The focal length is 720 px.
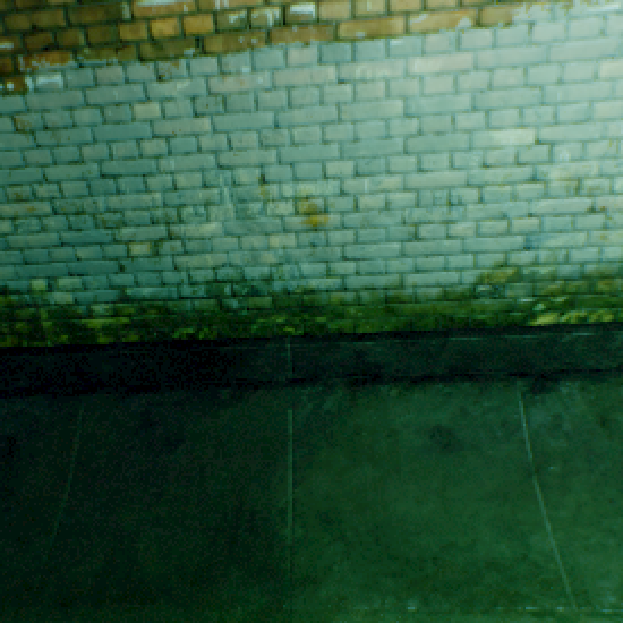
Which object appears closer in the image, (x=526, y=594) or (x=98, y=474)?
(x=526, y=594)

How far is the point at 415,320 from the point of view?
4.22m

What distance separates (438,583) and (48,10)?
3228 mm

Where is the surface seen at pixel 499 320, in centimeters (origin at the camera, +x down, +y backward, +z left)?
(7, -422, -102)

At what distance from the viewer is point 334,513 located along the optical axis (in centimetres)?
370

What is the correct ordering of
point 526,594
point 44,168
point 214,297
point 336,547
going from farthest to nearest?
point 214,297 > point 44,168 > point 336,547 > point 526,594

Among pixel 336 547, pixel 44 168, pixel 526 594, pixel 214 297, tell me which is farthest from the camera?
pixel 214 297

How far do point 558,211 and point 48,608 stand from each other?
322cm

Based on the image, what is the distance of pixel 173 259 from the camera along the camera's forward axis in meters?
4.03

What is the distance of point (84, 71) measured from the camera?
3541 mm

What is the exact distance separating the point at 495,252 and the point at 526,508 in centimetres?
133

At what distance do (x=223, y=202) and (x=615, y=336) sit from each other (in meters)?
2.23

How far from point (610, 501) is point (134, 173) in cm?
292

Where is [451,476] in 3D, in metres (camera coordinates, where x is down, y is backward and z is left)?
(0.88, -3.85, -0.71)

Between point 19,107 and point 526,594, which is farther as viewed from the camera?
point 19,107

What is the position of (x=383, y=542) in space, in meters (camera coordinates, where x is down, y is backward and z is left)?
(1.15, -3.55, -0.34)

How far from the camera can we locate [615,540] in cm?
354

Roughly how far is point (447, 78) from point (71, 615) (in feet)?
10.3

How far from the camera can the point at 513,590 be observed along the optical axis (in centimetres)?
331

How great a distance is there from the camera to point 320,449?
3981mm

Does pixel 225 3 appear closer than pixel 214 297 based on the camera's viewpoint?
Yes

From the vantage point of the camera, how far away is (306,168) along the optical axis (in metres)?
3.79

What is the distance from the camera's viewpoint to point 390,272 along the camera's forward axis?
4.07 meters
